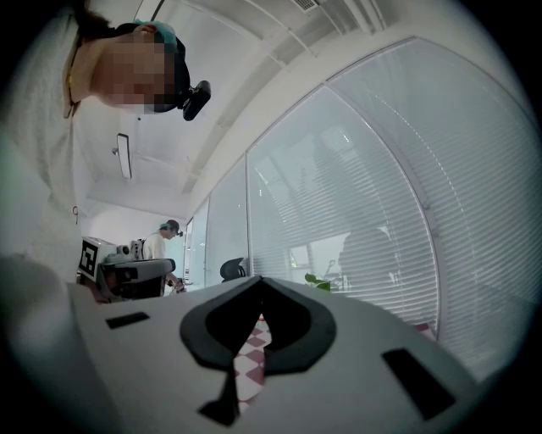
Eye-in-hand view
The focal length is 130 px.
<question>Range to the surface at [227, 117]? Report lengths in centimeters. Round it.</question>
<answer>approx. 193 centimeters</answer>
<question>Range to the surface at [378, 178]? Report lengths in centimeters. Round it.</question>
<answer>approx. 47 centimeters</answer>
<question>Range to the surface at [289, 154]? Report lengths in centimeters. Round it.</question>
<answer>approx. 92 centimeters</answer>
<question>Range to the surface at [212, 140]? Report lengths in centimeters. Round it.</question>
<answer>approx. 230 centimeters</answer>
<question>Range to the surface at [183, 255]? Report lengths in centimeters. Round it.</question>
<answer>approx. 330 centimeters</answer>
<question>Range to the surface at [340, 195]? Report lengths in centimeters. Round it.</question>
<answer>approx. 60 centimeters</answer>
